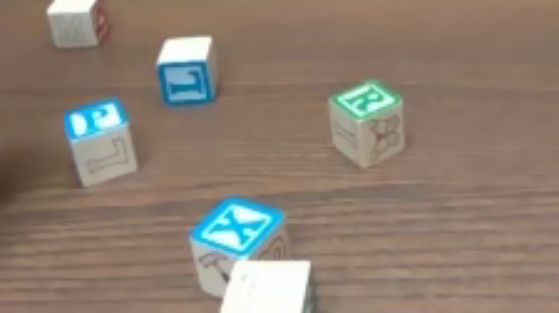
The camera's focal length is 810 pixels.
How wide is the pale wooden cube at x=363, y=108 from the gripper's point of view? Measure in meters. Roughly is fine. Close to 0.04 meters.
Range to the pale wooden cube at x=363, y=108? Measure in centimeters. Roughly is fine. The depth is 41 centimeters.
